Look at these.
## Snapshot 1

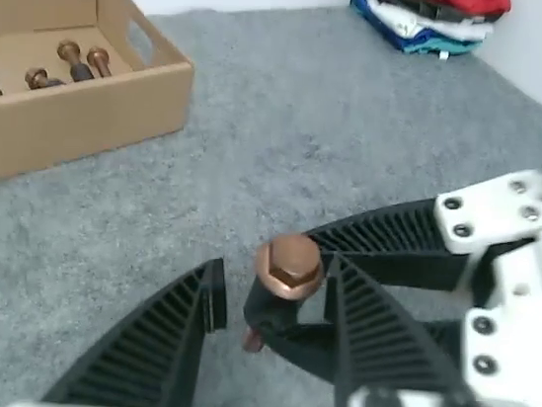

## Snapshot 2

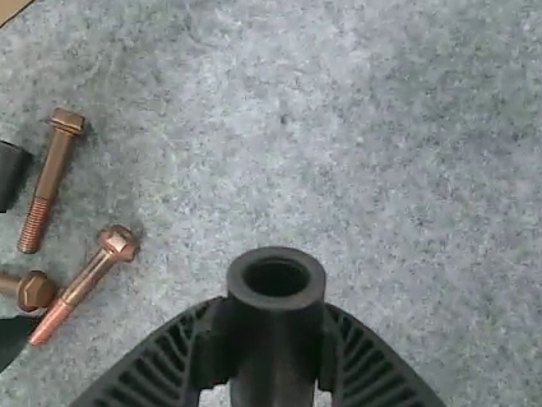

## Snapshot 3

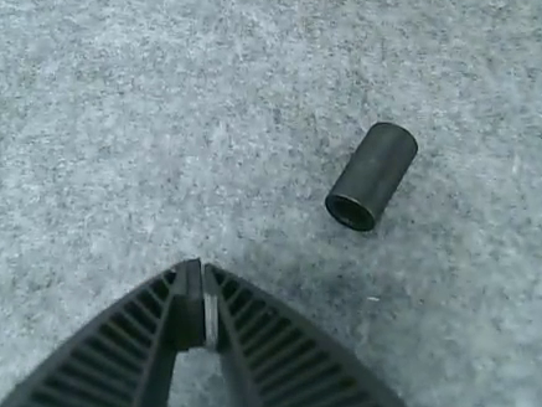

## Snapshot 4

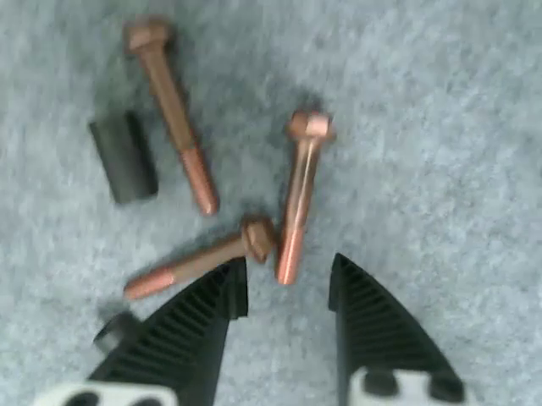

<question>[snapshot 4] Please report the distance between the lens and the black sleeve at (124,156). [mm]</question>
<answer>~144 millimetres</answer>
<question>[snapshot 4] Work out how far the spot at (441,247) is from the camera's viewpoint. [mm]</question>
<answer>~167 millimetres</answer>
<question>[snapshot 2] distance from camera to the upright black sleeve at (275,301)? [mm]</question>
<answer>~111 millimetres</answer>
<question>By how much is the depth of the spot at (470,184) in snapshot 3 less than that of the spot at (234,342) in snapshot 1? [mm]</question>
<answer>84 millimetres</answer>
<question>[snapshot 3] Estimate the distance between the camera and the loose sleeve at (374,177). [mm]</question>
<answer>~181 millimetres</answer>
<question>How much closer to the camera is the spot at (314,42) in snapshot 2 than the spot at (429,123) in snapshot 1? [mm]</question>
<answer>250 millimetres</answer>
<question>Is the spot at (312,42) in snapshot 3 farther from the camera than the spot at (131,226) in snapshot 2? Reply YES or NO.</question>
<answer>NO</answer>
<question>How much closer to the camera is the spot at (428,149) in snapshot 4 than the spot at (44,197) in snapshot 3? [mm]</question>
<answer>25 millimetres</answer>
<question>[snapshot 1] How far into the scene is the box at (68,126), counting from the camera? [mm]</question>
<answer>~319 millimetres</answer>
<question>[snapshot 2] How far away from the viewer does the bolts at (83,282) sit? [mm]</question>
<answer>~283 millimetres</answer>
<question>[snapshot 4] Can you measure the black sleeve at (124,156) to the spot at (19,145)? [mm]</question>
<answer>~54 millimetres</answer>
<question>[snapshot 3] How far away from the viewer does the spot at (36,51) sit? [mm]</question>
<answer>~201 millimetres</answer>
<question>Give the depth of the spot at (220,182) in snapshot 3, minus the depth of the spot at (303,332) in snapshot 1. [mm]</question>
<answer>46 millimetres</answer>
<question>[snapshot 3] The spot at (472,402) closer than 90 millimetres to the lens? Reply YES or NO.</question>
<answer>NO</answer>
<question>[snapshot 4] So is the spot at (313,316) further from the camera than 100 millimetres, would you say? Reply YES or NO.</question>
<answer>YES</answer>
